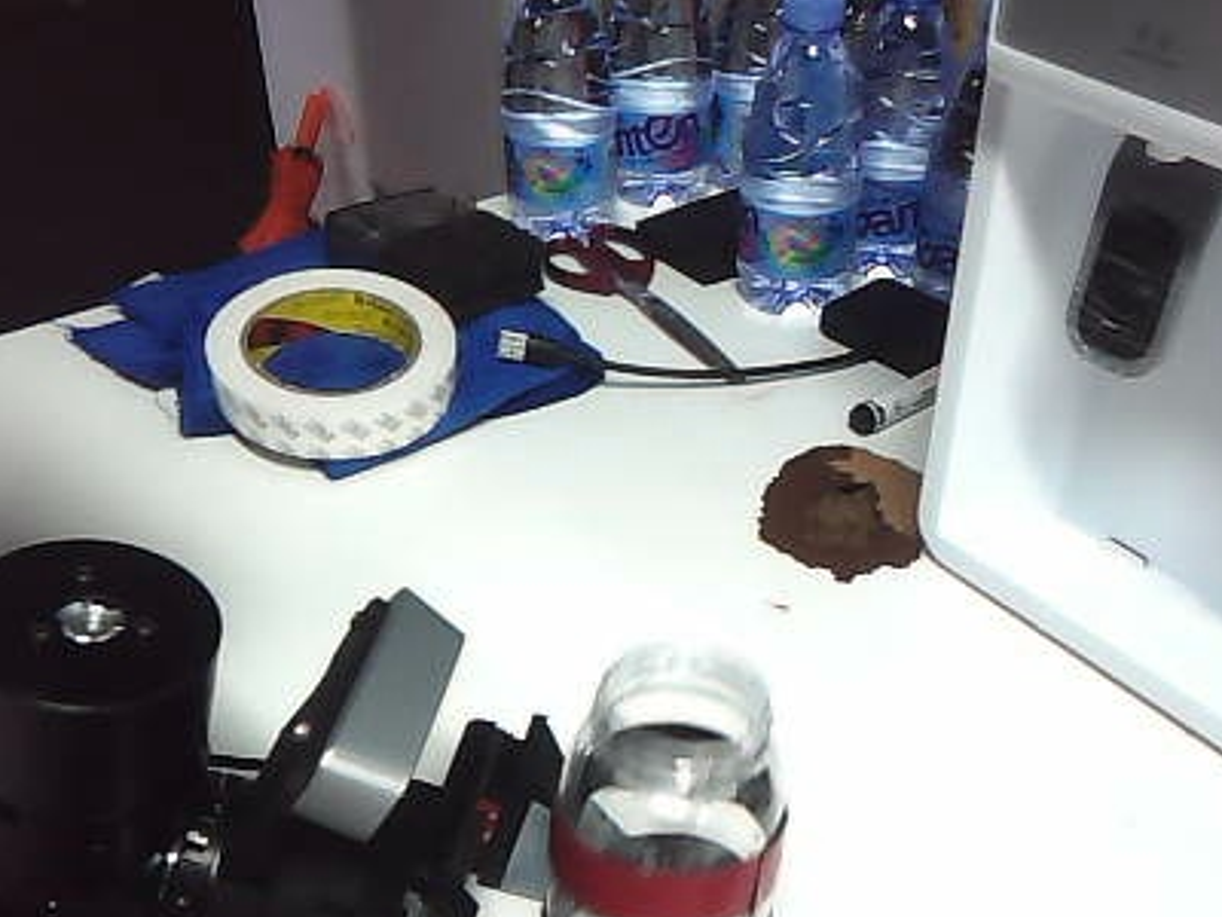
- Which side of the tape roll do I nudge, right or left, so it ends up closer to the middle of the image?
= left
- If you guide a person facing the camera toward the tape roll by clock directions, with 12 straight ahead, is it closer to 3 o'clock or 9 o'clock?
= 3 o'clock
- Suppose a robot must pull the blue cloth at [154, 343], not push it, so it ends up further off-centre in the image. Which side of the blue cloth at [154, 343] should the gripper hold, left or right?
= left
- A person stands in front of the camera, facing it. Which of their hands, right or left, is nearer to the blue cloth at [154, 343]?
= right
